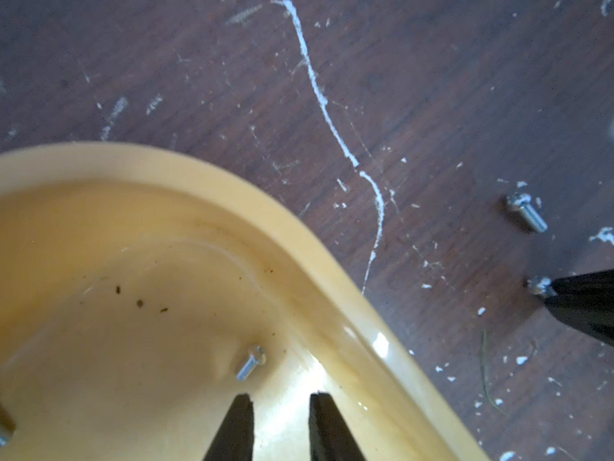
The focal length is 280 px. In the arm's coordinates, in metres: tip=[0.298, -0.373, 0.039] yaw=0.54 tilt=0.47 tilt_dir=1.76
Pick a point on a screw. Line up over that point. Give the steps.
Screw: at (520, 204)
Going straight down, the gripper lands at: (268, 376)
Gap right in the image ~ 0.114 m
Gap up in the image ~ 0.068 m
Image right, in the arm's axes = (cos(yaw), sin(yaw)) = (cos(0.54), sin(0.54)) = (0.858, 0.514)
Image up, in the arm's axes = (-sin(yaw), cos(yaw)) = (-0.514, 0.858)
Move = gap right * image right + gap up * image up = 0.114 * (0.858, 0.514) + 0.068 * (-0.514, 0.858) = (0.063, 0.117) m
Target = tip + move = (0.298, -0.373) + (0.063, 0.117) = (0.361, -0.256) m
Length of the move = sqrt(0.063**2 + 0.117**2) = 0.133 m
Lined up to begin with (within 0.02 m)? 0.133 >= 0.02, so no
